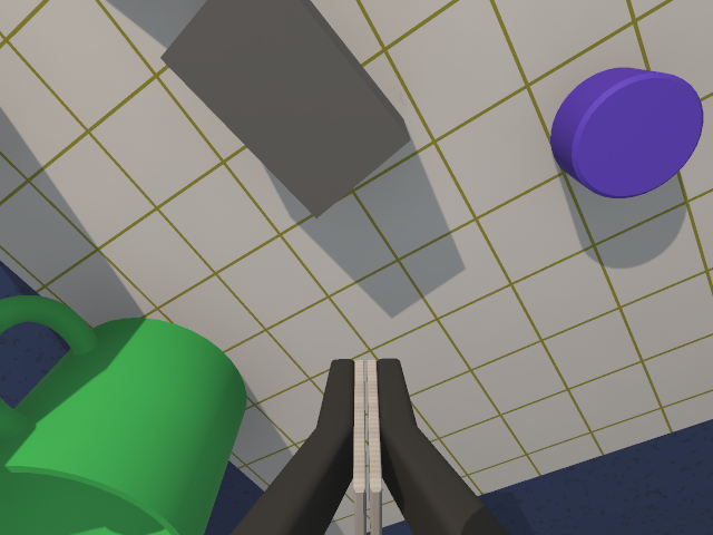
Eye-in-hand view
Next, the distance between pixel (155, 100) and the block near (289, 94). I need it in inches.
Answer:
2.5 in
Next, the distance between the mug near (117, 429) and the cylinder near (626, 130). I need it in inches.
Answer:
7.5 in
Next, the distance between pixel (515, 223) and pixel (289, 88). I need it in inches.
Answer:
3.9 in
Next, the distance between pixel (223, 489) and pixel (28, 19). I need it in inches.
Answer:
9.6 in
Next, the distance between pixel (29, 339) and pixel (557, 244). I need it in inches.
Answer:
9.5 in
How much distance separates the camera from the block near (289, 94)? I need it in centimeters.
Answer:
11.7 cm
